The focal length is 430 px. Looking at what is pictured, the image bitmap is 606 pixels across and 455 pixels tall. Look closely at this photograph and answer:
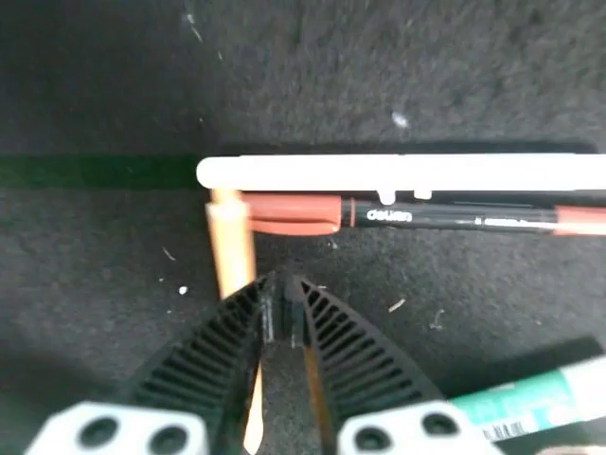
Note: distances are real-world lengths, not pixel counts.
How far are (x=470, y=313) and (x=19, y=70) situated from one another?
0.198 meters

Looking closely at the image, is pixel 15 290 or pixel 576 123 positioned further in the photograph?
pixel 15 290

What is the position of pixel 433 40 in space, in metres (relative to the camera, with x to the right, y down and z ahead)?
(0.039, -0.062, 0.141)

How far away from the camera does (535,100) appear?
146mm

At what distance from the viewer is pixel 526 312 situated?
178 millimetres

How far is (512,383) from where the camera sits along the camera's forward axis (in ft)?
0.618

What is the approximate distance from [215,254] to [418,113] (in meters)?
0.097

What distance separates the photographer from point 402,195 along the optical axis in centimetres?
16.1

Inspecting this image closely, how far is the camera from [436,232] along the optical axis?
0.550ft

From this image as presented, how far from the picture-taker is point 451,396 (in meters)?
0.198

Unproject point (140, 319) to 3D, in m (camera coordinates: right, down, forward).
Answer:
(-0.078, 0.042, 0.193)

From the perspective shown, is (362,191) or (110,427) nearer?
(110,427)

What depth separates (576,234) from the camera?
6.47 inches

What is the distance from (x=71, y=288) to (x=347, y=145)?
13.6 cm

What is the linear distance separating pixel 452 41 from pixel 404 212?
0.060 metres

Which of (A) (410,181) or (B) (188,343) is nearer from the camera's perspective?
(B) (188,343)

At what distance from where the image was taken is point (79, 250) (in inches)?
7.15

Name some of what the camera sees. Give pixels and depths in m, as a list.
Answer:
- green-and-white tube [530,409]: 0.178 m
- yellow pencil [227,247]: 0.167 m
- red-and-black pen [426,217]: 0.162 m
- white pen [398,172]: 0.149 m
